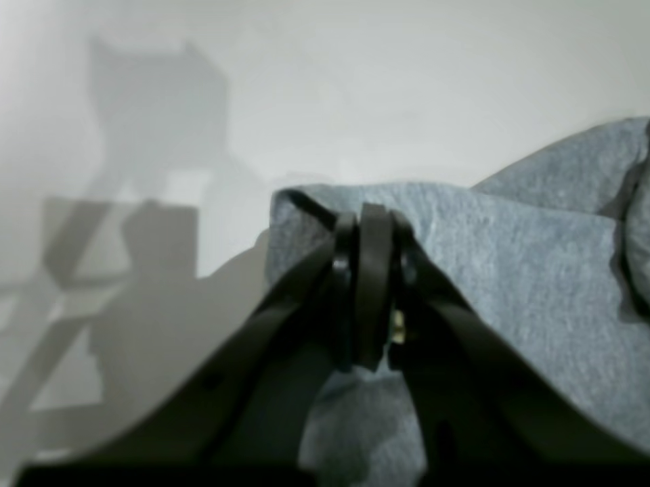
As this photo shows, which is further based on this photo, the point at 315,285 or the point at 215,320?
the point at 215,320

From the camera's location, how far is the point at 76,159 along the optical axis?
0.138m

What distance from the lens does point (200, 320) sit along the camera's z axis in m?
0.145

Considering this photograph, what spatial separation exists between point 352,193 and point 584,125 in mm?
137

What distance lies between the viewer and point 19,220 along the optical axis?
0.441 ft

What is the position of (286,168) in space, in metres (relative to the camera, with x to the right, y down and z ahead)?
(-0.015, -0.031, 0.152)

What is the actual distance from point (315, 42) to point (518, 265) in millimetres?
137

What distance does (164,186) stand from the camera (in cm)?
14.4

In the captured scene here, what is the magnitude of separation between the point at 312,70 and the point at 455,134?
0.229 feet

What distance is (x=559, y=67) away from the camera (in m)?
0.179

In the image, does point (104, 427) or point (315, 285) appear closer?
point (315, 285)

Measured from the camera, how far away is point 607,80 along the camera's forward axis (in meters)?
0.186

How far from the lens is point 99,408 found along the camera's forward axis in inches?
5.45

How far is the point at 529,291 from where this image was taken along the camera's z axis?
0.568 feet

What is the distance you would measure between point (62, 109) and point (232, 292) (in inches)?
3.38

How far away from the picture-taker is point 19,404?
134 mm

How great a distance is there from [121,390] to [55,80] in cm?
11.1

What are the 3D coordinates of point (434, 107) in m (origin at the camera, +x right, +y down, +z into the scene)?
(0.050, -0.062, 0.165)

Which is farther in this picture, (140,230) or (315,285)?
(140,230)

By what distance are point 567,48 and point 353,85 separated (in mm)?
122

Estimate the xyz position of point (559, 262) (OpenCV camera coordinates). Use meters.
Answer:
(0.121, 0.010, 0.178)
